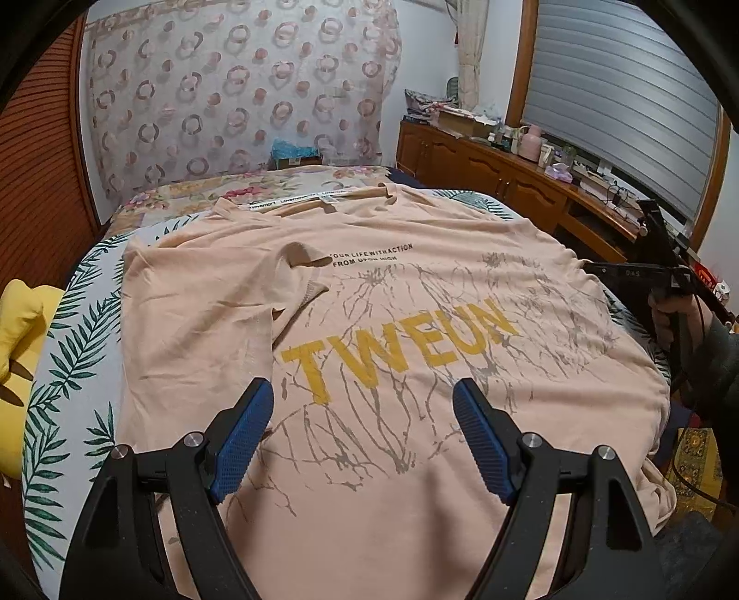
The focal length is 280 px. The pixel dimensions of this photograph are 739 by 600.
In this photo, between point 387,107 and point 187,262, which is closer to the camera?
point 187,262

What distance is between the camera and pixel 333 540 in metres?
0.098

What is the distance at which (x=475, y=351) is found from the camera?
19.3 centimetres

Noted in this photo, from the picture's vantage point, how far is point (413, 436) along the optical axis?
0.468 feet

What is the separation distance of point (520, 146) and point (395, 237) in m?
1.703

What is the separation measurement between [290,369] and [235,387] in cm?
3.6

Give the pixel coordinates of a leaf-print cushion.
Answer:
(69,369)

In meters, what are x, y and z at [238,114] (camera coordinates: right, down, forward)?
(-0.797, -1.261, 1.385)

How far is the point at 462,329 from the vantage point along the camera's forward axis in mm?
207

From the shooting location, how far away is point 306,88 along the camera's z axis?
1.450m

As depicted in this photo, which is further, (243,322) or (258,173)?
(258,173)

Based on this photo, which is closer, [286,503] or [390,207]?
[286,503]

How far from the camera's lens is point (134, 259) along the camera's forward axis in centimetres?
19.2

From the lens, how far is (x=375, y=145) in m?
1.921

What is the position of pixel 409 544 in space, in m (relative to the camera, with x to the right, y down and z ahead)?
(0.022, 0.109, 0.099)

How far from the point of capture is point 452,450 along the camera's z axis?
13.7 cm

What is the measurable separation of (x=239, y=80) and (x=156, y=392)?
1964 mm

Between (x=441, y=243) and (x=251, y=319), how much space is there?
8.16 inches
